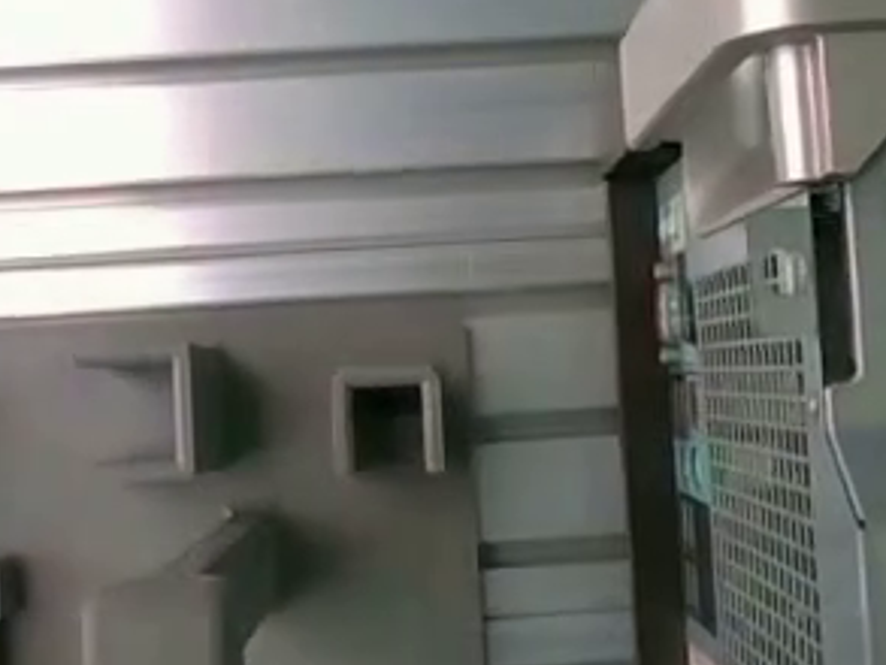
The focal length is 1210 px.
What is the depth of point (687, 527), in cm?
34.8
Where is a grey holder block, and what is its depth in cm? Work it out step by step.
Position in the image: (164, 636)
Edge pixels: (83, 628), (252, 628)
Span in pixels = 252 - 83 = 169 px
Physical span ~ 3.3 cm
Depth = focal length * physical span / span in pixels = 1210 * 3.3 / 169 = 23.6 cm
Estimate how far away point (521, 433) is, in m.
0.38
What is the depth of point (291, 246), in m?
0.38
